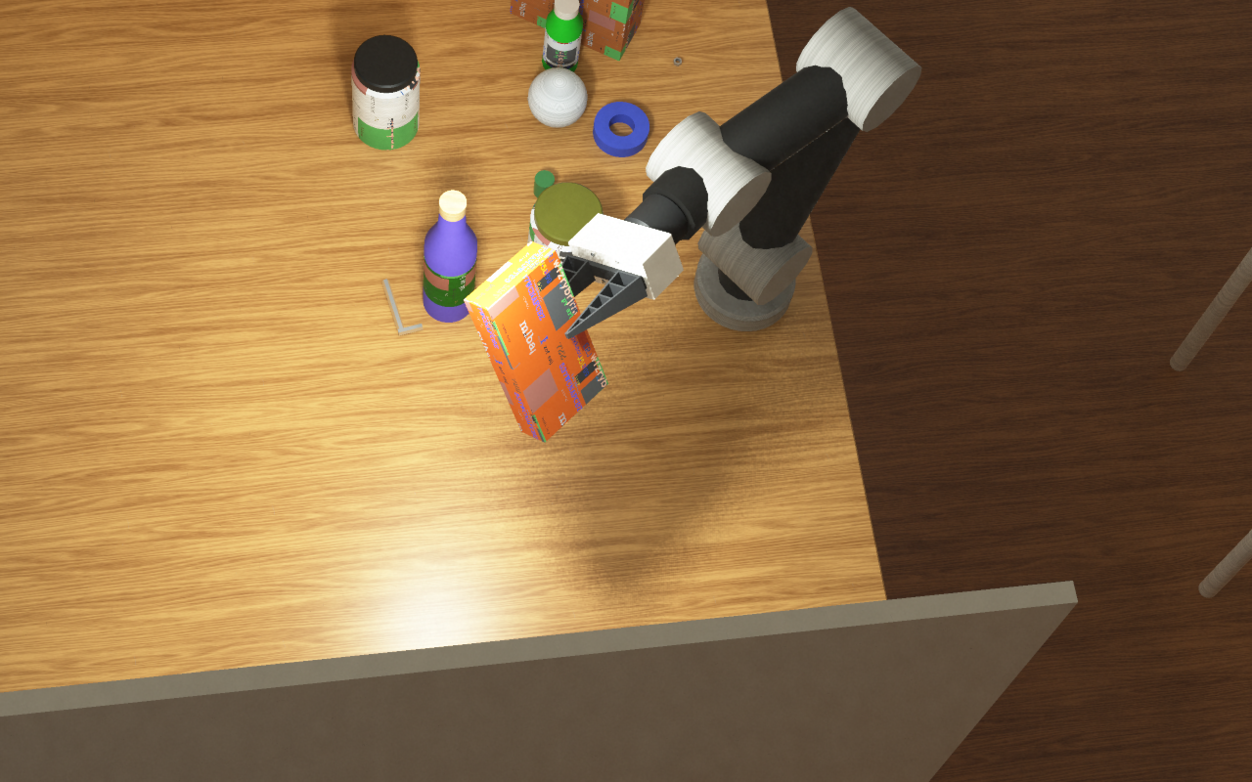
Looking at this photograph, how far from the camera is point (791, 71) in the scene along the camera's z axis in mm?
3639

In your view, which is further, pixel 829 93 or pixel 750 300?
pixel 750 300

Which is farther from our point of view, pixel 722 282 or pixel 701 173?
pixel 722 282

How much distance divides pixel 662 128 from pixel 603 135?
0.083m

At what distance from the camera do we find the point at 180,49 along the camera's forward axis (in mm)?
2706

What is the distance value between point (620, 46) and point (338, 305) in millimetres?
492

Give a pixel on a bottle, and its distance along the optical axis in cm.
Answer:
(449, 261), 245.0 cm

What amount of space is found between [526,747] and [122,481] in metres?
0.659

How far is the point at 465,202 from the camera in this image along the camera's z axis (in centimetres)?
238.6

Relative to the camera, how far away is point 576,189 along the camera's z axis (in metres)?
2.558

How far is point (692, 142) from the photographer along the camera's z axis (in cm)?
228.5

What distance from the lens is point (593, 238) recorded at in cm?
225.2

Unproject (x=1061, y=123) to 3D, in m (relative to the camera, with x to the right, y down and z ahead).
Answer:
(0.725, -0.445, 3.646)

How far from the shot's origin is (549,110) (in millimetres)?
2656

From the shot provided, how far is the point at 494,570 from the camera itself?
2.454m

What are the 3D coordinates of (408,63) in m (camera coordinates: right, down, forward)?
(-0.255, -0.384, 2.563)

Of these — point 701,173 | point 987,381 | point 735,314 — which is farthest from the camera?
point 987,381

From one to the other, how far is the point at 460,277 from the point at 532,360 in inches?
13.61
